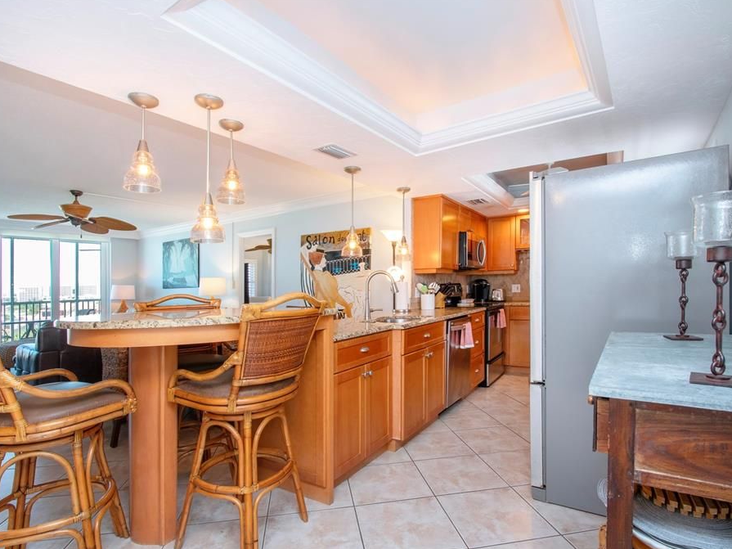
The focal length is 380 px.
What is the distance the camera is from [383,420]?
2.60 meters

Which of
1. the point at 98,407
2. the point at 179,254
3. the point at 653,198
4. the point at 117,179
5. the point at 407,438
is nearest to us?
the point at 98,407

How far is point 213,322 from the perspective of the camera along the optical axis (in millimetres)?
1532

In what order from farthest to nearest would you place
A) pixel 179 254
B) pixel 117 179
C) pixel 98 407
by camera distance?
pixel 179 254 > pixel 117 179 > pixel 98 407

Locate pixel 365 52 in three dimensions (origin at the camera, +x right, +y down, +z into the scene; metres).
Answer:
(0.00, -1.27, 2.15)

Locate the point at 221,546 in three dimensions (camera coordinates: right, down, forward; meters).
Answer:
(-0.66, 1.24, 1.73)

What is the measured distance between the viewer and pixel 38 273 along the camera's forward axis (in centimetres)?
719

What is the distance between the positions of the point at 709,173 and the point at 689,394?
1.42 meters

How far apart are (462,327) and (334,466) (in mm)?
1985

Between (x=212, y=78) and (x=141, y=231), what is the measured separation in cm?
743

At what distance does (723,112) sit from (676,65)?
2.30ft

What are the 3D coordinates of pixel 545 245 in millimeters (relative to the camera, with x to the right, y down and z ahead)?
(991, -157, 2056)

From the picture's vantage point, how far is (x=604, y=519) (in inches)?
77.6

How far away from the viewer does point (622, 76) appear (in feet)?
5.89

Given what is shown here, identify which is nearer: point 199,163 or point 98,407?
point 98,407

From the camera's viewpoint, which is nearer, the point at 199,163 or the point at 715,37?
the point at 715,37

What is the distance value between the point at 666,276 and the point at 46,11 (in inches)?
108

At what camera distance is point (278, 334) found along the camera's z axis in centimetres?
157

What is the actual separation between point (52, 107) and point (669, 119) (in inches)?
156

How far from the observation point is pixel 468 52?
214cm

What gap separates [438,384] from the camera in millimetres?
3254

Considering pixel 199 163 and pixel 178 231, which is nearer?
pixel 199 163

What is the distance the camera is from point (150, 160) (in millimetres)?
1911
